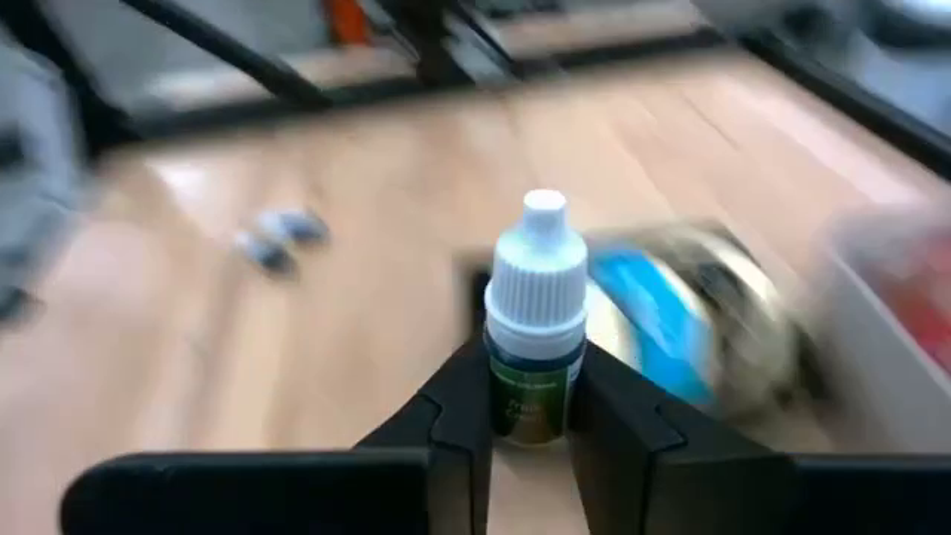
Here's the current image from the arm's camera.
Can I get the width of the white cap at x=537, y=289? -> 14 millimeters
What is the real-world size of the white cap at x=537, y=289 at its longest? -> 27 millimeters
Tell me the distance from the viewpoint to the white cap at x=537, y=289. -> 72 millimeters
